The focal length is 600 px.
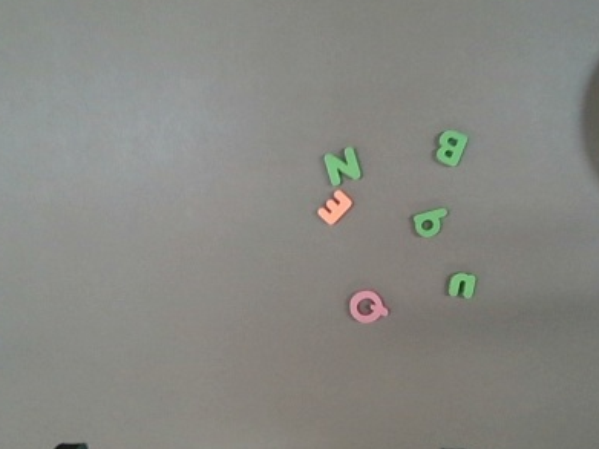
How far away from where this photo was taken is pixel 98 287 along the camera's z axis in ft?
1.998

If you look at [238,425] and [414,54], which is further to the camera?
[238,425]

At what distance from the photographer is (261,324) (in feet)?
1.988

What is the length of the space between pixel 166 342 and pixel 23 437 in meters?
0.193

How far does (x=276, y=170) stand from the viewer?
1.937ft

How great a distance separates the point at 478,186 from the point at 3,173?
0.475 meters

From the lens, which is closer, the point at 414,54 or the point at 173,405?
the point at 414,54

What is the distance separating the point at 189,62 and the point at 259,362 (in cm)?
30.8

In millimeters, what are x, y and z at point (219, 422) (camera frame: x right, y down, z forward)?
(-84, 209, 618)

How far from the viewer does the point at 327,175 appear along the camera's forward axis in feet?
1.931

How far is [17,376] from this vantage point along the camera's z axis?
62.1 cm

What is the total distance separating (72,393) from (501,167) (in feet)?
1.635

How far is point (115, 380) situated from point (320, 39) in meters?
0.405

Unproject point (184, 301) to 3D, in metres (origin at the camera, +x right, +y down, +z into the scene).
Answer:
(-0.118, 0.079, 0.607)

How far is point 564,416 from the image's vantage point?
23.73 inches

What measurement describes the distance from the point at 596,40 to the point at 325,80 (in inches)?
10.22

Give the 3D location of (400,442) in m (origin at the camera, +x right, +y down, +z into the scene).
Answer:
(0.106, 0.229, 0.612)

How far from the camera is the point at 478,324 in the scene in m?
0.597

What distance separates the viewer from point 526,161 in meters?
0.580

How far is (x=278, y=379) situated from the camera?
611mm
